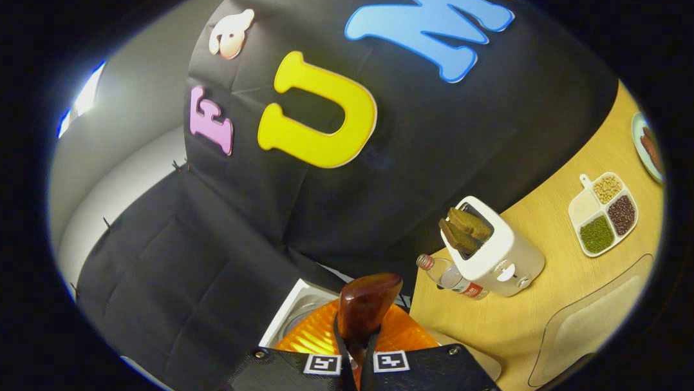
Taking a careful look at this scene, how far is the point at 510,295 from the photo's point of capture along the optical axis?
27.8cm

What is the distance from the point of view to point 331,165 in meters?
0.535

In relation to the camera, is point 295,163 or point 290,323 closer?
point 290,323

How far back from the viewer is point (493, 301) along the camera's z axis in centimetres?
32.0

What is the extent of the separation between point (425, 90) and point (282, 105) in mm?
353

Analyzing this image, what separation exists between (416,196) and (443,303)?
1.179 feet

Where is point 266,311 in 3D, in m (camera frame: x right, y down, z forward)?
(-0.359, 0.560, 0.715)

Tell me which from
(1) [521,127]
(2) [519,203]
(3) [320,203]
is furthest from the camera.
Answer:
(3) [320,203]

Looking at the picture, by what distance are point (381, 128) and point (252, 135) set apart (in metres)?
0.391

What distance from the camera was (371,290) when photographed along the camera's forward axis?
79mm

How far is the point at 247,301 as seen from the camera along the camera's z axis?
719mm

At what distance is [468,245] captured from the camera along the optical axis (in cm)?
31.5

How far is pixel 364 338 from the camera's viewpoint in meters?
0.082

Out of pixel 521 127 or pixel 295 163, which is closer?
pixel 521 127

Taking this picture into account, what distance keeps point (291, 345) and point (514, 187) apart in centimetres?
55.1

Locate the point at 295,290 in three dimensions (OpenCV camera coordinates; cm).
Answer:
(-10.0, 20.0, 34.3)

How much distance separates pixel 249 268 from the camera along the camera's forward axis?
0.689 m
